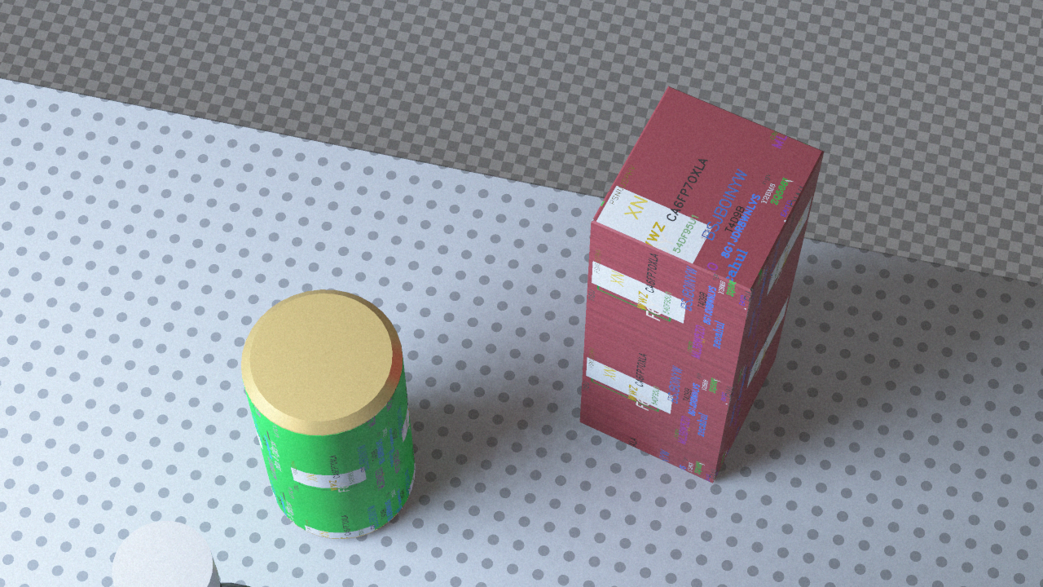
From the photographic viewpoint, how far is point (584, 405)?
97.1cm

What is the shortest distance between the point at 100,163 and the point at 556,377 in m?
0.25

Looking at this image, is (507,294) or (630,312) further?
(507,294)

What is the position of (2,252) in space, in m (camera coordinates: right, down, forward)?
(-0.251, -0.020, 1.032)

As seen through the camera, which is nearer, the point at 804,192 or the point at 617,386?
the point at 804,192

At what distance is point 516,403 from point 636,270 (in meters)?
0.17

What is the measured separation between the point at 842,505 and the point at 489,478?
161mm

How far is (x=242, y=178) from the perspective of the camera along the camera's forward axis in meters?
1.05

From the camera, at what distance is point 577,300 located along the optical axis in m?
1.02

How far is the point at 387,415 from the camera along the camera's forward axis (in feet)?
2.87

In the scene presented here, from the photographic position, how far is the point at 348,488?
909 mm

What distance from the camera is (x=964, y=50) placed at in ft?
6.47

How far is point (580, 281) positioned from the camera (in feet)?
3.36

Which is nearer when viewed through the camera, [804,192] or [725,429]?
[804,192]

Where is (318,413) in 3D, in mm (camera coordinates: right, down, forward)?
(-82, 48, 858)

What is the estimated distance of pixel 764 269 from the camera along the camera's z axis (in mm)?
820

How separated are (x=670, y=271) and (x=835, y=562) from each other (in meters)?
0.20
